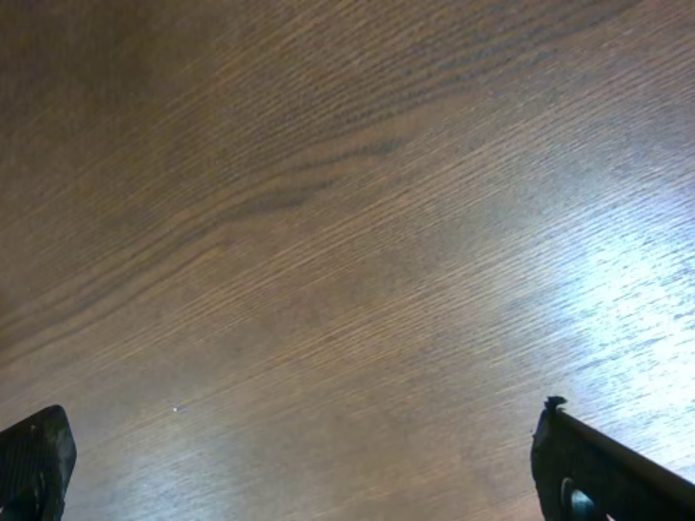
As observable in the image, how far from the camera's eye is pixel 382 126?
0.729 ft

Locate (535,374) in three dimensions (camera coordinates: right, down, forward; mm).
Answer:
(100, 61, 262)

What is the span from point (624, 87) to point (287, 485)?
280 mm

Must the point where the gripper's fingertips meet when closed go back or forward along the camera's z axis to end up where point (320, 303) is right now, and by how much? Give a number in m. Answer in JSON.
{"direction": "forward", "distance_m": 0.157}

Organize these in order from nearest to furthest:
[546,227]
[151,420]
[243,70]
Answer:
[243,70], [546,227], [151,420]

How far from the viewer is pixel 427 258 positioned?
24.2 cm

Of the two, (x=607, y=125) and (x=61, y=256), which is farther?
(x=61, y=256)

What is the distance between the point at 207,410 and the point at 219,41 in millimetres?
204

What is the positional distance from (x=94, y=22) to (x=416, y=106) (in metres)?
0.155

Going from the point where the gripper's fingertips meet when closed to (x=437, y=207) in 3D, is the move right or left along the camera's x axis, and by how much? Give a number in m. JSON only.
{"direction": "right", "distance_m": 0.053}

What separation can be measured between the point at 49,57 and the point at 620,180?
0.277 m

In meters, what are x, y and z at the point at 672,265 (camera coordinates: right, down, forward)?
(0.157, 0.002, 0.242)

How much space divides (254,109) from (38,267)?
15.2 centimetres

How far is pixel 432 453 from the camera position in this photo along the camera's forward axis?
0.922ft

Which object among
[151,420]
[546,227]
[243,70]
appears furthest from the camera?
[151,420]

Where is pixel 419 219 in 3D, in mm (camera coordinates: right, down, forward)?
(35, -20, 236)

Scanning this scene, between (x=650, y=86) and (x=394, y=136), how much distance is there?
112 mm

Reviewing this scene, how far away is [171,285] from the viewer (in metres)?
0.250

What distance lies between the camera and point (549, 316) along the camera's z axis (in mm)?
252

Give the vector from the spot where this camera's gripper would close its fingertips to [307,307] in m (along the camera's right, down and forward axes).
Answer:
(-0.013, -0.009, 0.158)

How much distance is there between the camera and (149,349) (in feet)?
0.864

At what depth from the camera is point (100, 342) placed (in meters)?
0.262

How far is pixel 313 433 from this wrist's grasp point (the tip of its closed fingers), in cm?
19.7

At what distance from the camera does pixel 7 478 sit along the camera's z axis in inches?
2.76

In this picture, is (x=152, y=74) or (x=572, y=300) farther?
(x=572, y=300)

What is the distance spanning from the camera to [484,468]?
0.283 metres

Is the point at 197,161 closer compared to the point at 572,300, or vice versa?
the point at 197,161
